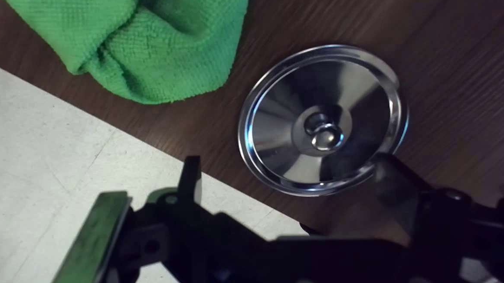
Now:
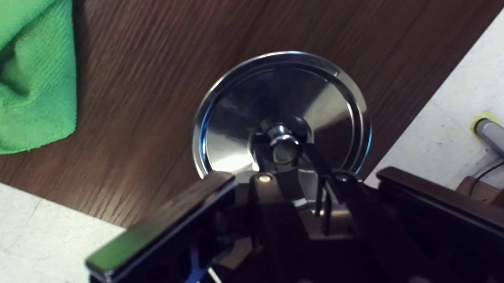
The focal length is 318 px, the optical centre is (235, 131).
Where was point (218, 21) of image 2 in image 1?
out of view
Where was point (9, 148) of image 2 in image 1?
[152, 98]
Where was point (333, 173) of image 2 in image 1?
on the gripper
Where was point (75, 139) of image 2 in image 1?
[221, 93]
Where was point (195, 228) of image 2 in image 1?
on the gripper
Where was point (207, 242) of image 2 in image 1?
on the gripper
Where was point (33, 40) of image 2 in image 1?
out of view
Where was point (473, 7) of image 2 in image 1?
out of view
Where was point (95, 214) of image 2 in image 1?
[225, 180]
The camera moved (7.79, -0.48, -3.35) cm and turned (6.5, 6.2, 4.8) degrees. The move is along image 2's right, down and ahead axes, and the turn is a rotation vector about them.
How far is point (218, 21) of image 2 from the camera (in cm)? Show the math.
In image 1: out of view, so can't triangulate
Depth ≈ 19.5 cm
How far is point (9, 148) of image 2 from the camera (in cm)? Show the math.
In image 1: (152, 98)
Lens distortion: small
With the camera's turn undone = (152, 98) rotated by (-6.5, -6.2, -4.8) degrees = (113, 142)
Parallax in x = 113 - 9 = 104 px
Pixels from centre = 113 - 235 = -122 px
Depth = (focal length * move right - pixels from centre * move ahead) / parallax = (318 * 7.79 - (-122) * (-3.35)) / 104 = (2477.22 - 408.7) / 104 = 2068.52 / 104 = 19.9 cm
